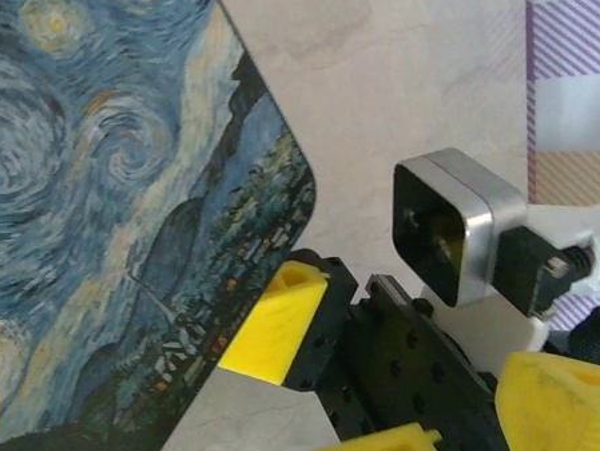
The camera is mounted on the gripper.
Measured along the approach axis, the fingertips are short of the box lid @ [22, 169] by 36 mm.
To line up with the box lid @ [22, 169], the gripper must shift left.
